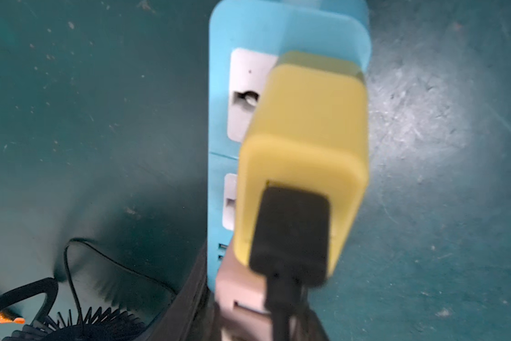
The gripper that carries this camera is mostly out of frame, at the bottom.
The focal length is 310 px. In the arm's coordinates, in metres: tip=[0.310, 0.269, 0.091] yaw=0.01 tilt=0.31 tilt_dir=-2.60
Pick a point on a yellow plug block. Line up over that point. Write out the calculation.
Yellow plug block: pixel (306, 141)
Where the gripper would land: (250, 326)
Gap right in the image ≈ 0.009 m
Gap up in the image ≈ 0.059 m
Image right, in the arm's axes = (cos(yaw), sin(yaw)) = (cos(0.01), sin(0.01)) = (1.000, 0.010)
Image up, in the arm's axes = (-sin(yaw), cos(yaw)) = (-0.010, 1.000)
Move = gap right × image right + gap up × image up = 0.009 × (1.000, 0.010) + 0.059 × (-0.010, 1.000) = (0.008, 0.059) m
Goal = tip + move = (0.310, 0.269) + (0.008, 0.059) = (0.318, 0.328) m
Length of the move = √(0.008² + 0.059²) = 0.060 m
Lined up before moving (within 0.02 m)? 0.060 ≥ 0.02, so no
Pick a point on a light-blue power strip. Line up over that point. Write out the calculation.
Light-blue power strip: pixel (266, 19)
Where the gripper would land: (250, 326)
Gap right in the image ≈ -0.008 m (as if seen from straight overhead; perspective puts the point's pixel right of the landing spot)
Gap up in the image ≈ 0.075 m
Image right, in the arm's axes = (cos(yaw), sin(yaw)) = (cos(0.01), sin(0.01)) = (1.000, 0.010)
Image up, in the arm's axes = (-sin(yaw), cos(yaw)) = (-0.010, 1.000)
Move = gap right × image right + gap up × image up = -0.008 × (1.000, 0.010) + 0.075 × (-0.010, 1.000) = (-0.009, 0.075) m
Goal = tip + move = (0.310, 0.269) + (-0.009, 0.075) = (0.301, 0.344) m
Length of the move = √((-0.009)² + 0.075²) = 0.076 m
Lined up before moving (within 0.02 m)? 0.076 ≥ 0.02, so no
